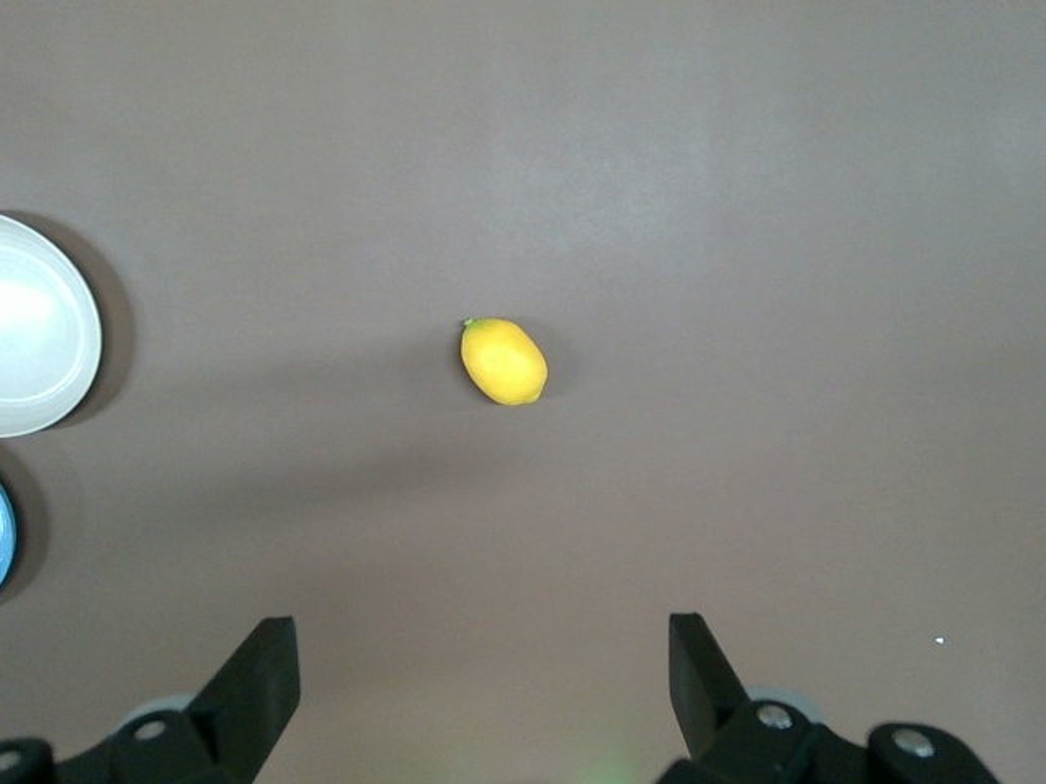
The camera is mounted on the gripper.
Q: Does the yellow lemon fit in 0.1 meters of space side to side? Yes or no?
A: yes
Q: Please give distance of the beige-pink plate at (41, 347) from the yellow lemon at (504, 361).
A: Between the beige-pink plate and the yellow lemon, the distance is 0.429 meters.
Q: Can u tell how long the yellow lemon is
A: The true length of the yellow lemon, not its pixel size, is 0.097 meters.
